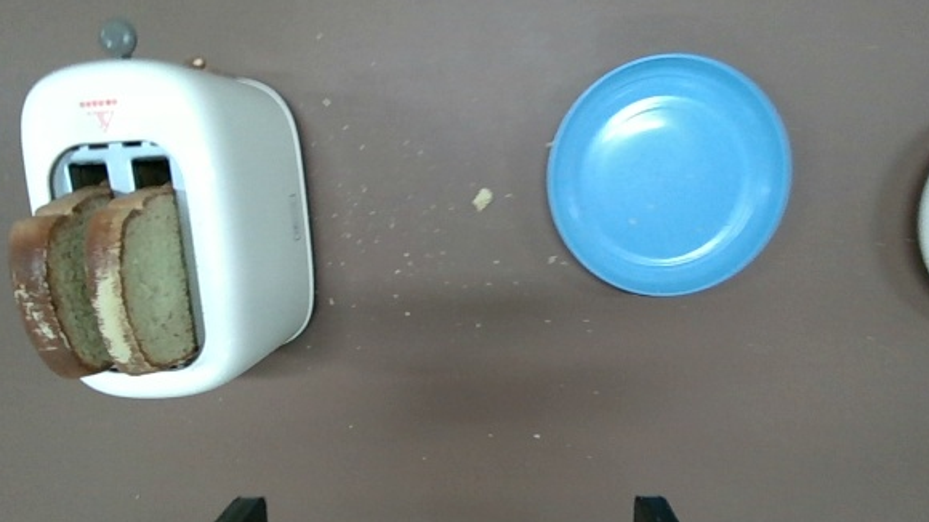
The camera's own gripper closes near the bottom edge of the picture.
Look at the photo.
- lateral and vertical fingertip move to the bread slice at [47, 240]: Left: 9.1 in, up: 2.6 in
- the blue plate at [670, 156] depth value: 20.7 in
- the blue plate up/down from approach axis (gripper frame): Up: 5.2 in
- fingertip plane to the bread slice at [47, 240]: 6.9 in
